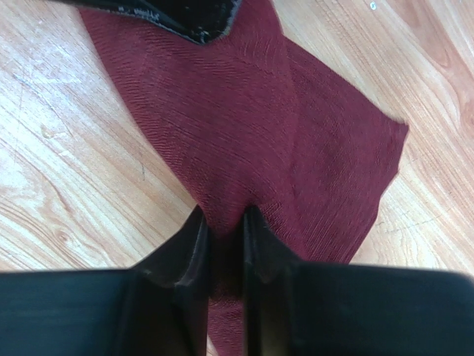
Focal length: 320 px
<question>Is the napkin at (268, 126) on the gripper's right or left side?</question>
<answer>To grasp the napkin at (268, 126), the jaws have to slide right.</answer>
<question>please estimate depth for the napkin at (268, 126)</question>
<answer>Seen from the camera, the napkin at (268, 126) lies at a depth of 14.2 centimetres.</answer>
